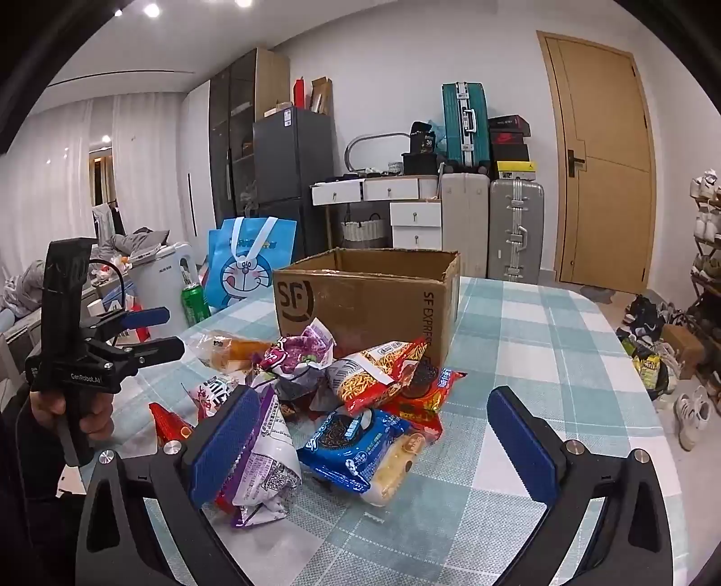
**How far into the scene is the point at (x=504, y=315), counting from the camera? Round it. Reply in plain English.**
The range from the camera to the point at (x=504, y=315) is 0.43 m.

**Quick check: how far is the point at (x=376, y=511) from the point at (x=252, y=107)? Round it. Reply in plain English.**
The segment joining the point at (x=376, y=511) and the point at (x=252, y=107) has a length of 3.21 m.

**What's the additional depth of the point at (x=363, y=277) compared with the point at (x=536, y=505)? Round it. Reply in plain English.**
Depth-wise, the point at (x=363, y=277) exceeds the point at (x=536, y=505) by 0.13 m.

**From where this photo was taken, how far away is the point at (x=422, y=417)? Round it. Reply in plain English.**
The distance from the camera to the point at (x=422, y=417) is 0.22 m.

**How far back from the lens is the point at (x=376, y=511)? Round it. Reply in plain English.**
The camera is separated from the point at (x=376, y=511) by 0.16 m.

